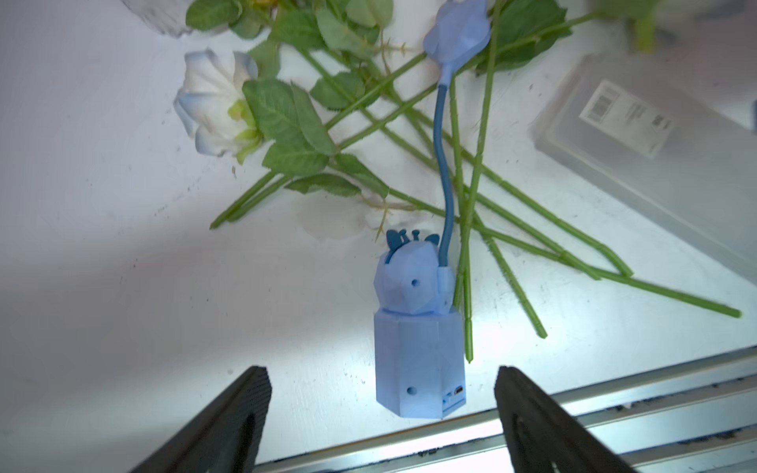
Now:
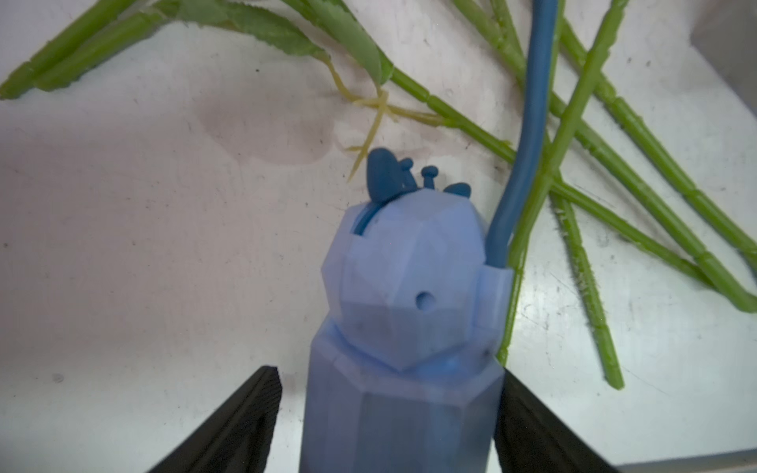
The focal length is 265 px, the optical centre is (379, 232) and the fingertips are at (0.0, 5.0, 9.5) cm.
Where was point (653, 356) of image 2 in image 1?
[563, 316]
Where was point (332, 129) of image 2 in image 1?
[364, 218]
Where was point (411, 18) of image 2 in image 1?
[396, 161]
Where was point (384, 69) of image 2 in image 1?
[385, 190]
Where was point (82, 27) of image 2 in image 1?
[247, 194]
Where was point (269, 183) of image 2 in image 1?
[336, 249]
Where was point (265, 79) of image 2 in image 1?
[330, 202]
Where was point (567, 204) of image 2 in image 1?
[490, 237]
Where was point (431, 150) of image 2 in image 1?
[414, 220]
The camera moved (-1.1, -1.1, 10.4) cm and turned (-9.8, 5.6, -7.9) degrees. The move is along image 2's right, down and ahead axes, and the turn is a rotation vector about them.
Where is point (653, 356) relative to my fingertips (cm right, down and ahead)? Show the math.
Same point in image 1: (563, 316)
Lens distortion: small
Corrected for the turn = (563, 316) rotated by (9.8, -5.6, 7.9) degrees = (511, 285)
Shift in x = 511 - 653 = -142 px
Pixels from centre = 511 - 379 = 132 px
Depth = (focal length * move right - pixels from centre * move ahead) / shift = (265 * (-1.1) - 132 * 10.4) / (-142) = (-291.5 - 1372.8) / (-142) = -1664.3 / (-142) = 11.7 cm
Right of the camera ≈ 12.2 cm
Down from the camera ≈ 5.1 cm
From the fingertips = (right, down, depth) - fingertips = (12.2, 5.1, 11.7) - (0.0, 5.0, 9.5) = (12.2, 0.1, 2.2) cm
Between the fingers? no
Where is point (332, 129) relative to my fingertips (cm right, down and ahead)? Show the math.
Same point in image 1: (364, 218)
Lens distortion: small, but non-square pixels can throw off triangulation
Estimated depth ≈ 11.0 cm
Right of the camera ≈ -1.9 cm
Down from the camera ≈ -4.0 cm
From the fingertips = (right, down, depth) - fingertips = (-1.9, -4.0, 11.0) - (0.0, 5.0, 9.5) = (-1.9, -9.0, 1.5) cm
Between the fingers? no
